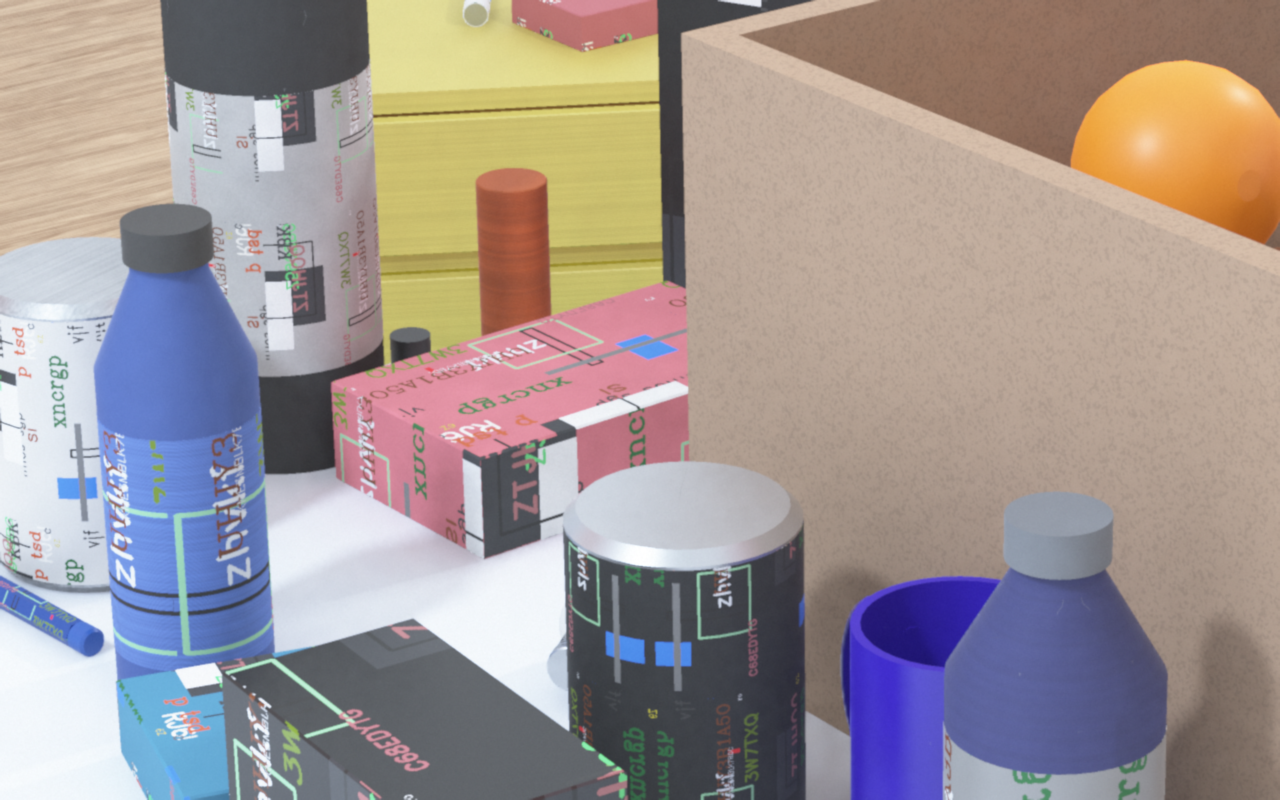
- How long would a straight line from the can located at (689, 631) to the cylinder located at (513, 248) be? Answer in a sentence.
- The real-world distance between the can located at (689, 631) and the cylinder located at (513, 248) is approximately 42 cm.
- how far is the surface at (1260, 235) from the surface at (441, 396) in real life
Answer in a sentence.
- The real-world distance between the surface at (441, 396) and the surface at (1260, 235) is approximately 33 cm.
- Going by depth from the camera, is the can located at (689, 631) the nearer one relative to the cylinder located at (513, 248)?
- Yep
